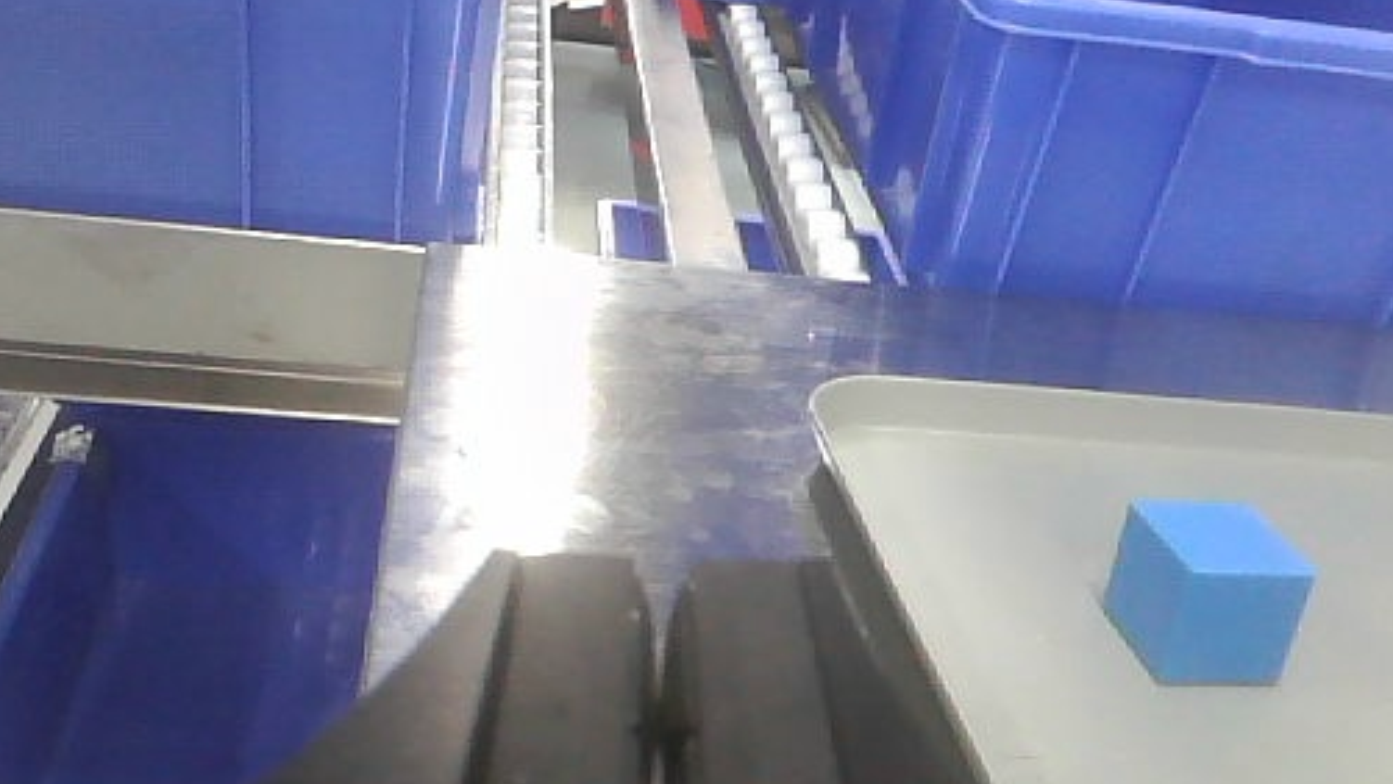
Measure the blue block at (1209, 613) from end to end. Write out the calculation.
Physical size ≈ 4.8 cm
Edge pixels: (1209, 501), (1209, 682)
Apparent size = 682 − 501 = 181 px
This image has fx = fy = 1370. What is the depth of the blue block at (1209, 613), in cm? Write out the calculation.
Depth = focal length × physical size / apparent size = 1370 × 4.8 / 181 = 36.3 cm
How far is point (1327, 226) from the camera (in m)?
0.636
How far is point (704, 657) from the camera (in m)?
0.098
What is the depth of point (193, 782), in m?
1.208
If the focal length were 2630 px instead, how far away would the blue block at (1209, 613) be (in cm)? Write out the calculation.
Depth = focal length × physical size / apparent size = 2630 × 4.8 / 181 = 69.7 cm
